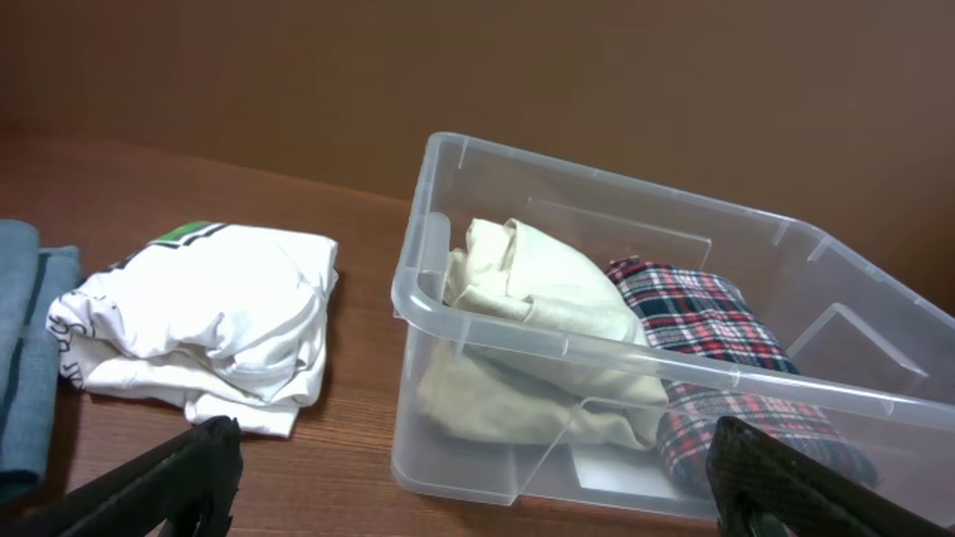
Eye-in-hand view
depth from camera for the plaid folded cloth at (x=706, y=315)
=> It's about 39.0 cm away.
